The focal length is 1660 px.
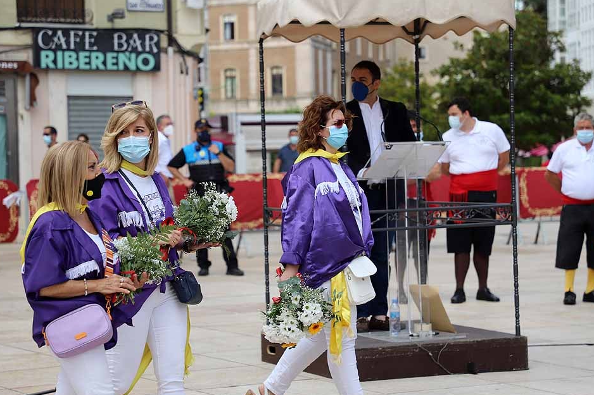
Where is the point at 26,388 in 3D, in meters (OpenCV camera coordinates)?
(-1.85, 1.31, 11.37)

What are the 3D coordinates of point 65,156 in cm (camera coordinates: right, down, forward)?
(-103, -18, 739)

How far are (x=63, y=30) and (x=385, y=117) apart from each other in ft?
84.6

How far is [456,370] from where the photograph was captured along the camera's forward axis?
11728 mm

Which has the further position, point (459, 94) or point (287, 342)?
point (459, 94)

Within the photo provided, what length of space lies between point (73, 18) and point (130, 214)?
30555mm

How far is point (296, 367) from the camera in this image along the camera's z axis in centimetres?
957

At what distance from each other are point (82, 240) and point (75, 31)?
30.8 metres

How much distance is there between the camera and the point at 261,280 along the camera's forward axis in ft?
70.4

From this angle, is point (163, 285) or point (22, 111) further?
point (22, 111)

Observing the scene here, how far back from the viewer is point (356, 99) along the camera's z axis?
40.9 feet

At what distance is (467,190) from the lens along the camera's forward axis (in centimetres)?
1699

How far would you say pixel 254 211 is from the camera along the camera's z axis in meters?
26.9

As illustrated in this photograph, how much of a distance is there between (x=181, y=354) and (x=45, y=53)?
96.7 feet

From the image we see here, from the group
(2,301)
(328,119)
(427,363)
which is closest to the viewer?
(328,119)

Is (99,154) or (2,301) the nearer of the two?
(2,301)

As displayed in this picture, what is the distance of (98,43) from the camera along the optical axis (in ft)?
124

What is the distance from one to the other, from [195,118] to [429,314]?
31.8m

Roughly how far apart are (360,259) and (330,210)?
0.34 m

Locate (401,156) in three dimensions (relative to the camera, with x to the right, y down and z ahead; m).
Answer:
(0.72, -0.29, 11.48)

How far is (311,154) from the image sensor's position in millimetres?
9533

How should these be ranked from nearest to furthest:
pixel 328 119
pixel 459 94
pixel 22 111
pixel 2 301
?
pixel 328 119
pixel 2 301
pixel 22 111
pixel 459 94

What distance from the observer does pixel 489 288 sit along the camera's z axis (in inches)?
762
